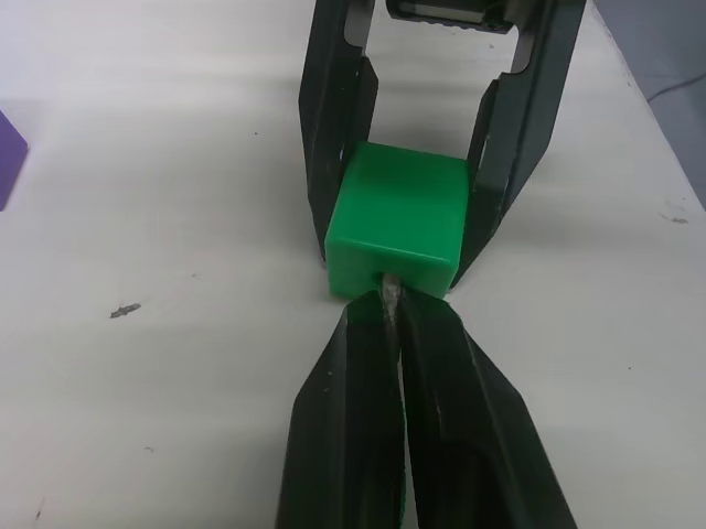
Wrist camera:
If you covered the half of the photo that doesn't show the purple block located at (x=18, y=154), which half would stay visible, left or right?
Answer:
left
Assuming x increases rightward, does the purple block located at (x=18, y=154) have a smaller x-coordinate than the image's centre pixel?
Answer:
yes
